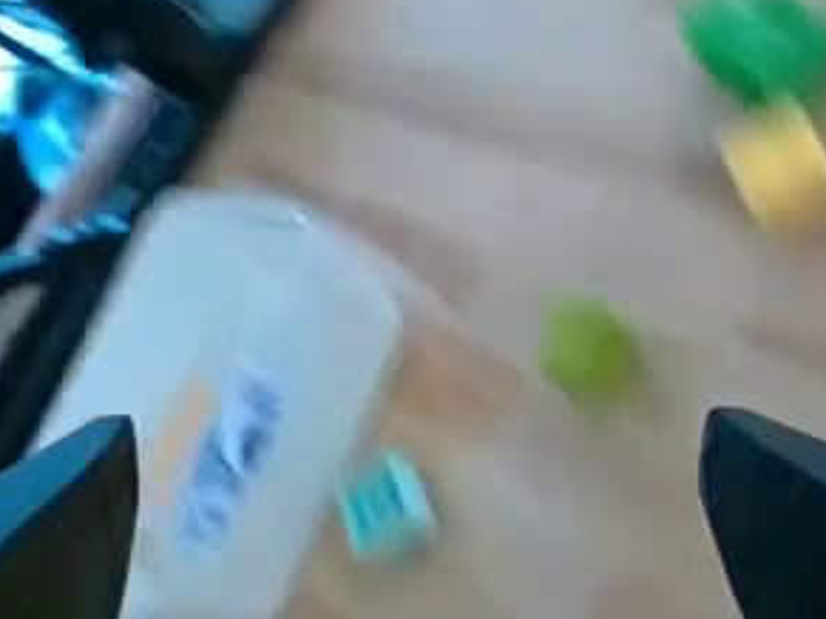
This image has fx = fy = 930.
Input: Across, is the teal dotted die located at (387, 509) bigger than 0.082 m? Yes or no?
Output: No
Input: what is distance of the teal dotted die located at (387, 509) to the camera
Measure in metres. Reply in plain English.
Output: The teal dotted die located at (387, 509) sits about 0.393 m away.
